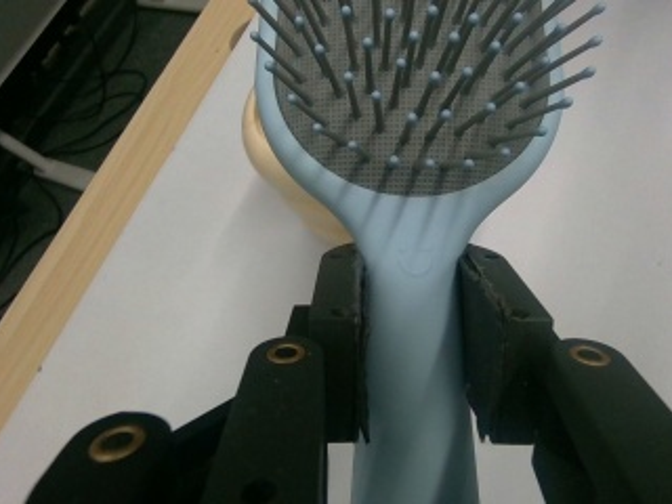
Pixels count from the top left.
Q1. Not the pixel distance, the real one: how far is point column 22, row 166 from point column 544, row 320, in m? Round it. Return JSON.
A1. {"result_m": 1.88}

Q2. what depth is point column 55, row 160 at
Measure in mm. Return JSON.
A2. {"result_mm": 1551}

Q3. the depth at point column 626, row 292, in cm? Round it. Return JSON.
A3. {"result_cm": 24}

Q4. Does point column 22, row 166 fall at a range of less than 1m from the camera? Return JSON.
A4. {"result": false}

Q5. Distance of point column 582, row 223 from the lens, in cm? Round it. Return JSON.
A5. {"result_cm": 26}

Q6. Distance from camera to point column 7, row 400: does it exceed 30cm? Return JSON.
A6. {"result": true}

